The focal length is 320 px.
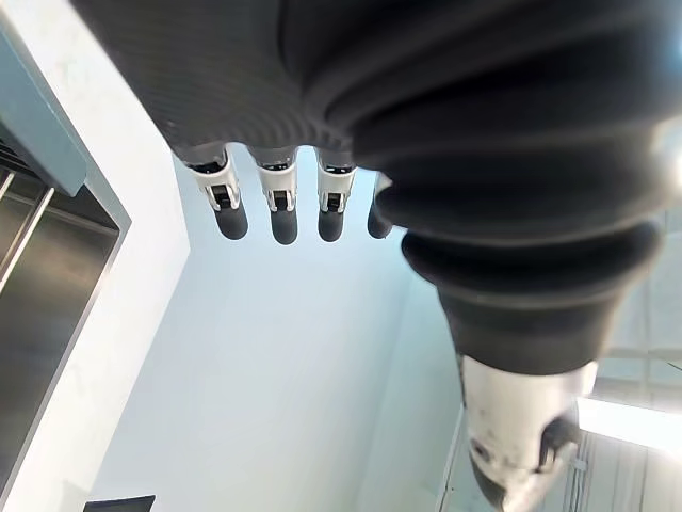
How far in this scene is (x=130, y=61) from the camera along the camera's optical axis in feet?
0.225

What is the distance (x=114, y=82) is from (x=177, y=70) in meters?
0.430

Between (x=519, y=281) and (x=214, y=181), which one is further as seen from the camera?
(x=214, y=181)

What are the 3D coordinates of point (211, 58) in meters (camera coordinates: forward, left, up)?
(0.060, 0.026, 0.039)

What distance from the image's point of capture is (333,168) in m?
0.142

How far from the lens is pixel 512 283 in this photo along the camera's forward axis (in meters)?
0.061

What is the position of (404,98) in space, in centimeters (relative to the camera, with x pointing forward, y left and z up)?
(5.5, -0.9, 2.8)

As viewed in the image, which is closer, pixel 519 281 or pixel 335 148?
pixel 519 281

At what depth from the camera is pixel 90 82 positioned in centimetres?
33.1

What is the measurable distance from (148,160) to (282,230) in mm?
516

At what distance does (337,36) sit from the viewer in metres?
0.050

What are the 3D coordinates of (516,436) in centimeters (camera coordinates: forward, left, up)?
(11.0, -5.6, -5.8)

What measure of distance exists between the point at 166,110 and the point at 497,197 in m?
0.081

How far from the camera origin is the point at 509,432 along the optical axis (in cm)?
10.9

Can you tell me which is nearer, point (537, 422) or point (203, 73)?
point (203, 73)

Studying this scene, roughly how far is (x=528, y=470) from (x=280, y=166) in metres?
0.152

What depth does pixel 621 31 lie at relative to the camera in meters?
0.050

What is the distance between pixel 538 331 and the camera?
0.068m

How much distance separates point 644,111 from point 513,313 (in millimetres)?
42

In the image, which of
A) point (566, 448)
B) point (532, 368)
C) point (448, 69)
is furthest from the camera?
point (566, 448)

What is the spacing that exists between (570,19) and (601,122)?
1.7 cm

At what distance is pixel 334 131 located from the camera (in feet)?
0.219

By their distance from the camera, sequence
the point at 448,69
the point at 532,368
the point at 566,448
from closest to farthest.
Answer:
the point at 448,69 → the point at 532,368 → the point at 566,448
